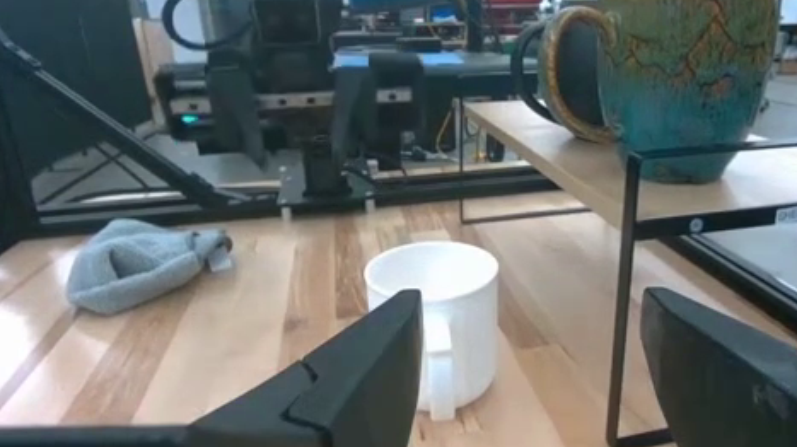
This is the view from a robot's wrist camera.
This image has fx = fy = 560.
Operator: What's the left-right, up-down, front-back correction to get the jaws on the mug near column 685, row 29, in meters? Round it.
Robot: Right: 0.10 m, up: 0.04 m, forward: 0.21 m
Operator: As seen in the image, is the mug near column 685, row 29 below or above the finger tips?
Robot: Above
